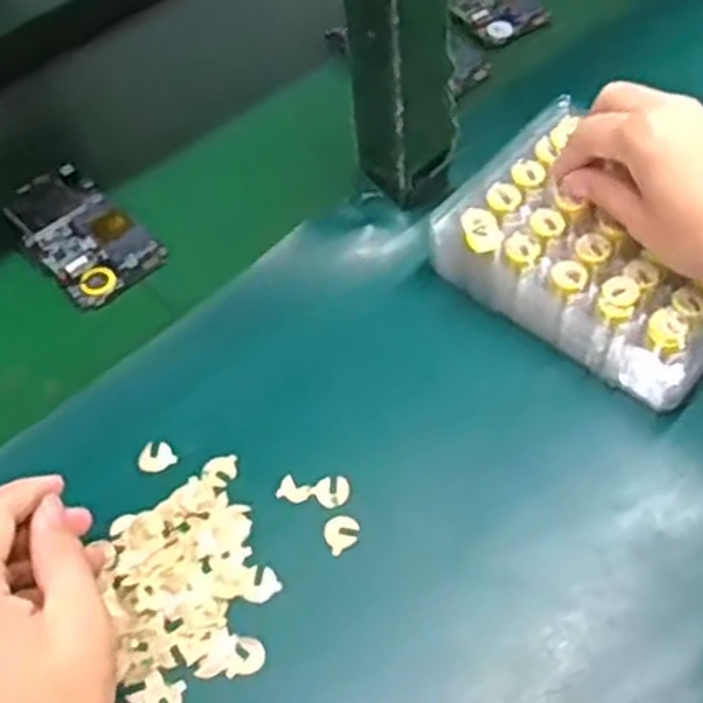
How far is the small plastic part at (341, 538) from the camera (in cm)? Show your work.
Opposite edges: (326, 544), (357, 521)
True span ~ 2.0 cm
Span in pixels = sqrt((357 - 326)**2 + (544 - 521)**2) = 39 px
Focal length ~ 920 px
Distance from the camera = focal length * true span / span in pixels = 920 * 2.0 / 39 = 47.2 cm
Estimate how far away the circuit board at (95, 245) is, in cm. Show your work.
Opposite edges: (28, 181), (131, 286)
True span ~ 9.7 cm
Span in pixels = sqrt((131 - 28)**2 + (286 - 181)**2) = 147 px
Distance from the camera = focal length * true span / span in pixels = 920 * 9.7 / 147 = 60.7 cm
